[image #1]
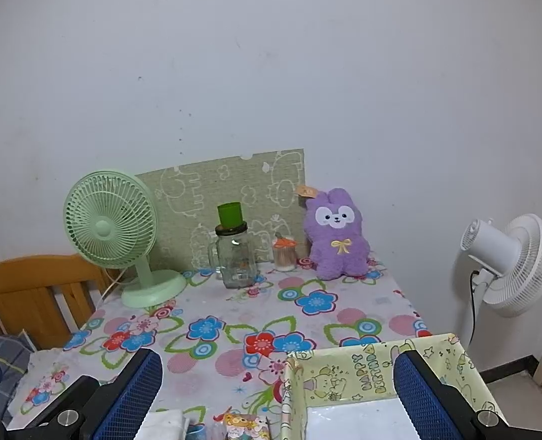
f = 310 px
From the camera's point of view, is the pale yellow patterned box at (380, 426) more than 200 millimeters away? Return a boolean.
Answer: True
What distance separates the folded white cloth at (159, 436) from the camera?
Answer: Approximately 244 millimeters
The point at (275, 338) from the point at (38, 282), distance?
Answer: Approximately 840 millimeters
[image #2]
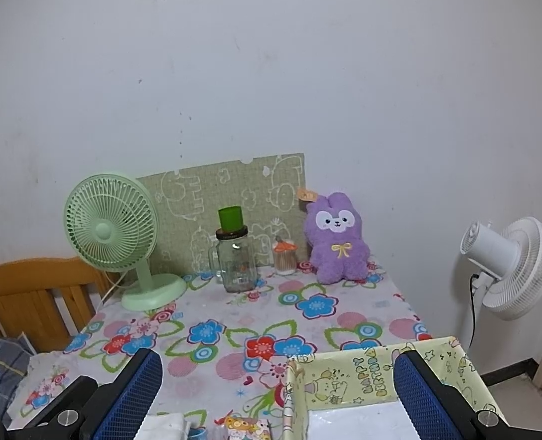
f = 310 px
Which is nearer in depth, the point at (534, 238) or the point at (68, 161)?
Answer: The point at (534, 238)
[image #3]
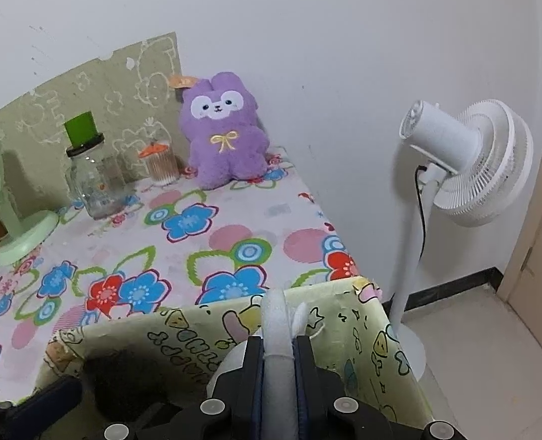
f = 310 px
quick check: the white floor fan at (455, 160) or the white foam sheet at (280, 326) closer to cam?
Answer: The white foam sheet
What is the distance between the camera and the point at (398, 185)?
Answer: Approximately 758 millimeters
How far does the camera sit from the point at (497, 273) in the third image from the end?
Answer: Approximately 641 millimeters
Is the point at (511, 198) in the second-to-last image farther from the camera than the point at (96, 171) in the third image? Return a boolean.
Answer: True
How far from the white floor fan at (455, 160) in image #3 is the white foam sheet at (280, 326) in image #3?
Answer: Approximately 573 millimeters
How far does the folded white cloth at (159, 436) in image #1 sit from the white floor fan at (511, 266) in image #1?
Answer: Approximately 822 millimeters
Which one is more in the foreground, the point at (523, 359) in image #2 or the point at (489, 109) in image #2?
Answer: The point at (489, 109) in image #2
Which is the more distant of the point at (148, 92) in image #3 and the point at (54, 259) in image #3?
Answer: The point at (148, 92) in image #3
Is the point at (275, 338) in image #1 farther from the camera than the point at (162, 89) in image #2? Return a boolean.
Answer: False
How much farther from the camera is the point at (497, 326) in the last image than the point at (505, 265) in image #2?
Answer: 318 millimeters
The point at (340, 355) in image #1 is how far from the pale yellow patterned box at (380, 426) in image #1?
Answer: Approximately 104 millimeters
